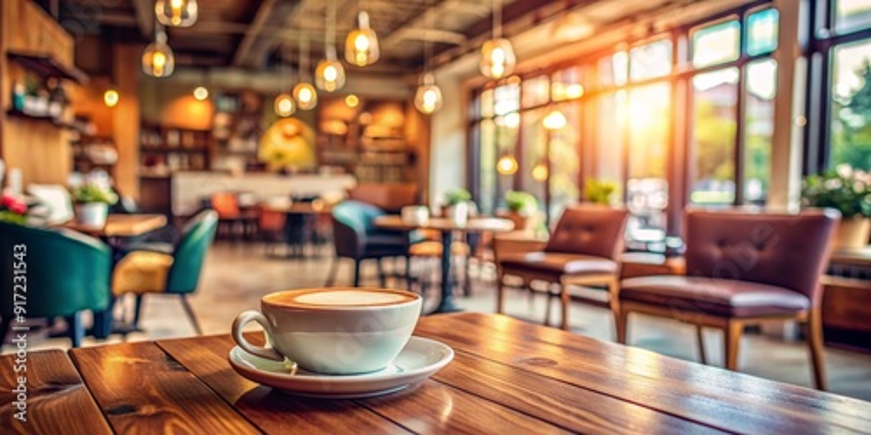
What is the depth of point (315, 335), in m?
0.775
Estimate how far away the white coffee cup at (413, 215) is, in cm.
545.7
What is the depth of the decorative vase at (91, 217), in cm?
414.1
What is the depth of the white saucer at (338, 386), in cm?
76.7
